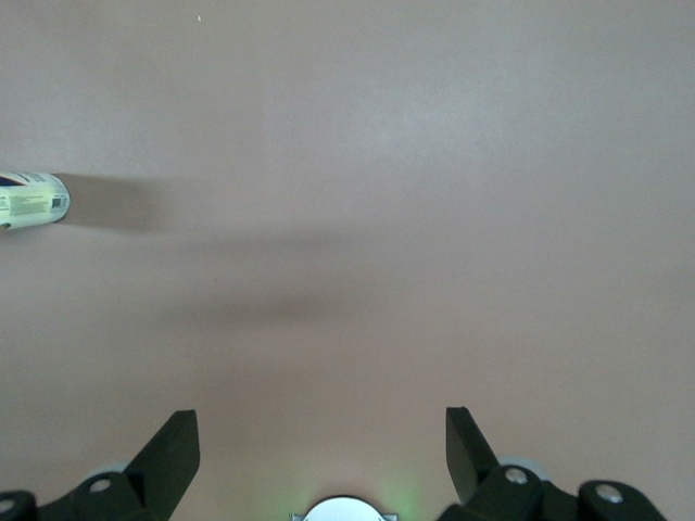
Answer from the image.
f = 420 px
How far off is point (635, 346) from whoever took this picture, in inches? 25.5 in
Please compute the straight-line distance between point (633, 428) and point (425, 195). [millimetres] 516 mm
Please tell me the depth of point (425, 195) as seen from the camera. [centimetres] 60.5 cm
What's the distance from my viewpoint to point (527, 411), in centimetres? 67.8 cm
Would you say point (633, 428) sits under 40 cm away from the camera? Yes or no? no
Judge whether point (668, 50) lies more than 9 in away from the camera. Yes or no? yes
